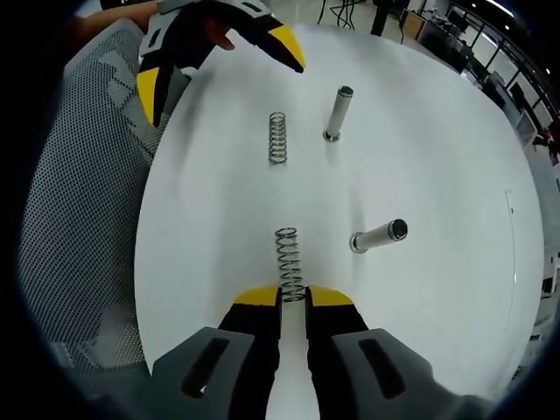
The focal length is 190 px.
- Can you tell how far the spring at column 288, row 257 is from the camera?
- around 13.3 cm
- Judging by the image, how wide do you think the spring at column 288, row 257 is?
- around 1.5 cm
